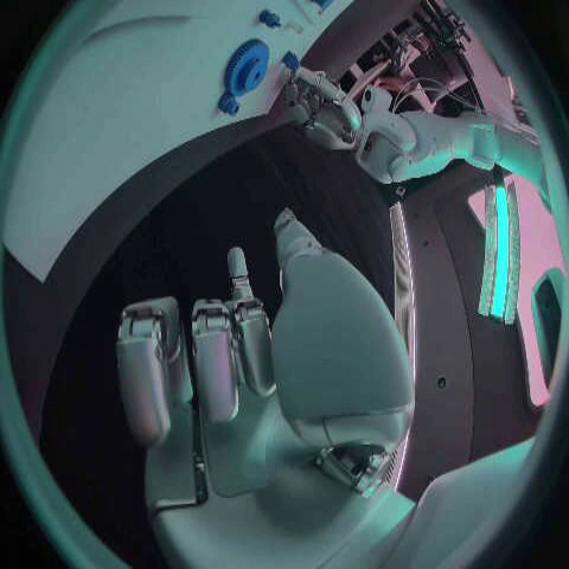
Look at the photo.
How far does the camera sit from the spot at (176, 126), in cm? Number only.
10.4
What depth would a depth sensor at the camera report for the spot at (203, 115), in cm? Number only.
12.5
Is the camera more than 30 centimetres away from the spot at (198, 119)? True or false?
False
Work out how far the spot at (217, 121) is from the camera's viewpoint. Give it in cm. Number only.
15.3
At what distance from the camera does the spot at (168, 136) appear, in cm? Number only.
10.6
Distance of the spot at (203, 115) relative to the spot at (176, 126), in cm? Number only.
3.7
